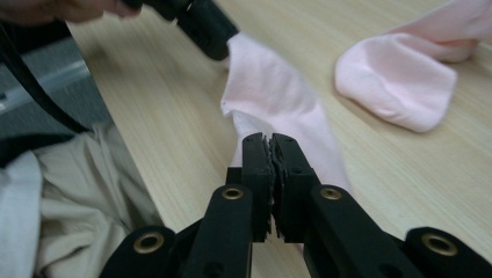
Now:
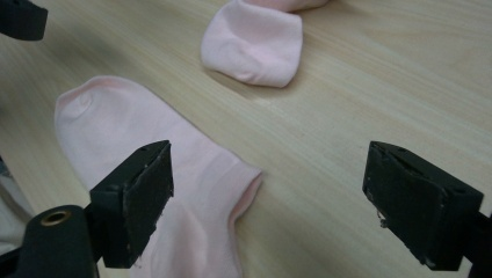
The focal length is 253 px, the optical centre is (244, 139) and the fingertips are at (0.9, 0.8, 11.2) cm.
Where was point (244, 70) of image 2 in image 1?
[387, 106]
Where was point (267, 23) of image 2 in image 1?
[416, 67]
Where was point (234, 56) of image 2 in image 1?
[379, 90]
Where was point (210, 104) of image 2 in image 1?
[339, 129]
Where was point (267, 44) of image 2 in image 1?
[406, 86]
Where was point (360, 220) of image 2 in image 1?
out of view
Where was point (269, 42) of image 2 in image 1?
[409, 85]
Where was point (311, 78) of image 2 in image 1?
[447, 130]
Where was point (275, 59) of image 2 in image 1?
[415, 103]
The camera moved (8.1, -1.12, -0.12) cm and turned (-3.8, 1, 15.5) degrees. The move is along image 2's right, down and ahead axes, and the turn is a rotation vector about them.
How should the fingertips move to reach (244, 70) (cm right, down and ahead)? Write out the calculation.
Same point in image 1: (387, 106)
Lens distortion: small
With the camera's turn undone = (387, 106) rotated by (3.8, -1, -15.5) degrees = (367, 52)
Shift in x = 367 − 244 = 123 px
Pixels from centre = 367 − 244 = 123 px
Depth = (focal length × move right − pixels from centre × move ahead) / shift = (253 × 8.1 − 123 × (-0.12)) / 123 = (2049.3 − (-14.76)) / 123 = 2064.06 / 123 = 16.8 cm
Right of the camera = (x − centre x) × depth / focal length = (244 − 244) × 16.8 / 253 = 0.0 cm
Down from the camera = (y − centre y) × depth / focal length = (70 − 139) × 16.8 / 253 = -4.6 cm
From the fingertips = (right, down, depth) − fingertips = (0.0, -4.6, 16.8) − (0.9, 0.8, 11.2) = (-0.9, -5.4, 5.6) cm
Between the fingers? no
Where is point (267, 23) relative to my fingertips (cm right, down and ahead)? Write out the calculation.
Same point in image 1: (416, 67)
Lens distortion: small
With the camera's turn undone = (416, 67) rotated by (3.8, -1, -15.5) degrees = (386, 6)
Shift in x = 386 − 267 = 119 px
Pixels from centre = 386 − 244 = 142 px
Depth = (focal length × move right − pixels from centre × move ahead) / shift = (253 × 8.1 − 142 × (-0.12)) / 119 = (2049.3 − (-17.04)) / 119 = 2066.34 / 119 = 17.4 cm
Right of the camera = (x − centre x) × depth / focal length = (267 − 244) × 17.4 / 253 = 1.6 cm
Down from the camera = (y − centre y) × depth / focal length = (23 − 139) × 17.4 / 253 = -8.0 cm
From the fingertips = (right, down, depth) − fingertips = (1.6, -8.0, 17.4) − (0.9, 0.8, 11.2) = (0.7, -8.8, 6.2) cm
Between the fingers? no
